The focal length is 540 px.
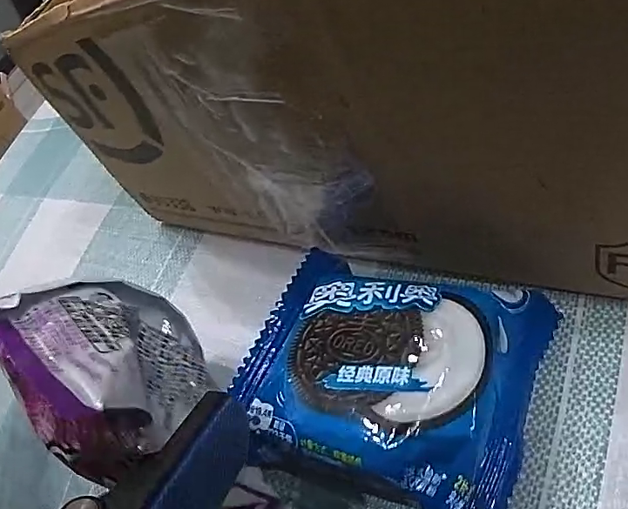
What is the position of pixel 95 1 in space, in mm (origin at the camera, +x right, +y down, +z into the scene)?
(-57, -59, 112)

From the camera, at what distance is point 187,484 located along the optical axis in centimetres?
9.1

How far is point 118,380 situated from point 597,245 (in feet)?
0.349

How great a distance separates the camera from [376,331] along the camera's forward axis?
12.5 cm

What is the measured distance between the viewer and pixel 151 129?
0.490 ft

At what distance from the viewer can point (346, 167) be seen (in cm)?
12.2

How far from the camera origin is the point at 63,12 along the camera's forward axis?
4.76 inches

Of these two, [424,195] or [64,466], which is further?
[64,466]

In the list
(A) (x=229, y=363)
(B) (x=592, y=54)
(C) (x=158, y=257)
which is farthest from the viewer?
(C) (x=158, y=257)

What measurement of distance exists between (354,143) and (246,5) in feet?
0.126

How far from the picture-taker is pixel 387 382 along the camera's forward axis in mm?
116

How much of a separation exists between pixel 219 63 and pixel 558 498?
123mm

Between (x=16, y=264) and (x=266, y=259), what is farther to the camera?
(x=16, y=264)

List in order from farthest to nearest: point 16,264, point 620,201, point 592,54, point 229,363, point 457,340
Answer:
1. point 16,264
2. point 229,363
3. point 457,340
4. point 620,201
5. point 592,54

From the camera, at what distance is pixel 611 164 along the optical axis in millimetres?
83

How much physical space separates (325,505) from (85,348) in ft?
0.231

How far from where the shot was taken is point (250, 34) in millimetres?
97

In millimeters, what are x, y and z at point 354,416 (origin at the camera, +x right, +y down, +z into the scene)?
(8, 36, 115)

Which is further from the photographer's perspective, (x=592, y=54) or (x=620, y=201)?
(x=620, y=201)

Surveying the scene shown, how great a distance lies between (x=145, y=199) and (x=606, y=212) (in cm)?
16.7

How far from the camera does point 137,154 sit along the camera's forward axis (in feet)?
0.557

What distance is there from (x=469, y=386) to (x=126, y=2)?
114 millimetres

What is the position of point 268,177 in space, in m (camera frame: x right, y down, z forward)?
(-0.013, -0.020, 0.143)
